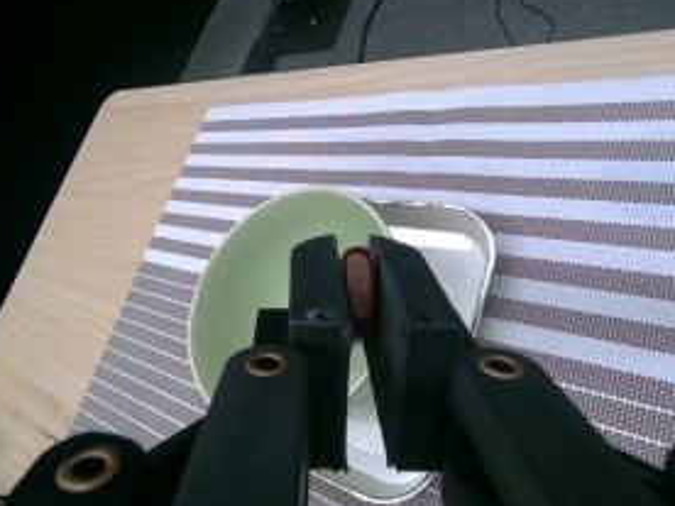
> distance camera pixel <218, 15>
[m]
About 1.871 metres from the camera.
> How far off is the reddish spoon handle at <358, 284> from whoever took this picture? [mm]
It's 101 millimetres away.
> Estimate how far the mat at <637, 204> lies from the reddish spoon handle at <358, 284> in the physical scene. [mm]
Around 210 millimetres.
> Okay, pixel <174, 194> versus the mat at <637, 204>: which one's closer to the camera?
The mat at <637, 204>, by the look of it.
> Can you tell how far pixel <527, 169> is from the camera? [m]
Looks like 0.294 metres.
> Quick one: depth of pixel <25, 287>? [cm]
Pixel <25, 287> sits about 52.3 centimetres away.
